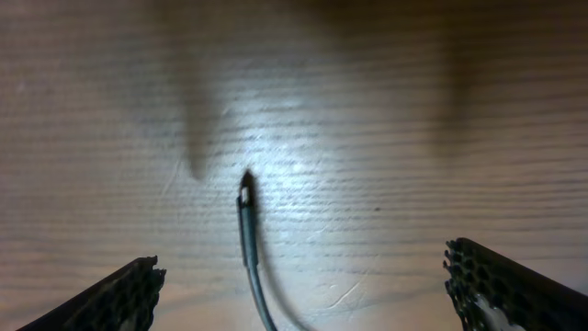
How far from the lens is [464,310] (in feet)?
0.259

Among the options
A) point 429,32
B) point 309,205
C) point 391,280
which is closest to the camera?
point 429,32

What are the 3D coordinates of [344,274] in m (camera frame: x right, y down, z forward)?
(0.026, 0.054, 0.146)

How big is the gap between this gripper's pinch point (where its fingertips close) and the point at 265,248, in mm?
44

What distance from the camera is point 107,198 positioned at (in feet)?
0.403

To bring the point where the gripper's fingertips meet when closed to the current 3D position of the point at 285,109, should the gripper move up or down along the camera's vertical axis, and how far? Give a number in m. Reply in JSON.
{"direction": "up", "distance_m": 0.053}

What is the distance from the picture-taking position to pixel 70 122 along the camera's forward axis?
10.5 centimetres

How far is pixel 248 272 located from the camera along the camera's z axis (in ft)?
0.470

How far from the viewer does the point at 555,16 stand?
0.084 m

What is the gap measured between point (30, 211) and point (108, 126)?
2.45 inches

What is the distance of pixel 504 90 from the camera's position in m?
0.096

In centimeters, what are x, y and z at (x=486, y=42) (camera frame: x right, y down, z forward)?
(5.9, -3.6, 8.9)

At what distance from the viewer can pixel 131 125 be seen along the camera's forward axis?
10.5cm

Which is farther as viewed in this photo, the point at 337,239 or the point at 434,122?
the point at 337,239

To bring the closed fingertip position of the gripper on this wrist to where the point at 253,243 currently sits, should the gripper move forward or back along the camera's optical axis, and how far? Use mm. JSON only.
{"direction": "forward", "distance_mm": 38}

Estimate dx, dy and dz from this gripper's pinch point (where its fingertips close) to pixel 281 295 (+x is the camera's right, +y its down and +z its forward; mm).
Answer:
(-5, 34, 61)

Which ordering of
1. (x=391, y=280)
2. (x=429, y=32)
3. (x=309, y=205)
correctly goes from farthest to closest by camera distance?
(x=391, y=280) → (x=309, y=205) → (x=429, y=32)

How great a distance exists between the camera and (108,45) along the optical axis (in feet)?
0.298

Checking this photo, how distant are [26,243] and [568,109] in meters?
0.226

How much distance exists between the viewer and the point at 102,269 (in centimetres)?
14.7

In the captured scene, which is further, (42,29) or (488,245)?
(488,245)

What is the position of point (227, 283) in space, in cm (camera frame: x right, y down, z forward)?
(-3.2, 6.1, 15.1)

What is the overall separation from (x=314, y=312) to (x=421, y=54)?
0.139m

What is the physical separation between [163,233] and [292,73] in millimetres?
91

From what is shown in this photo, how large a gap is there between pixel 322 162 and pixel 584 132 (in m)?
0.092

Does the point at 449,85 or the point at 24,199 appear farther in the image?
the point at 24,199
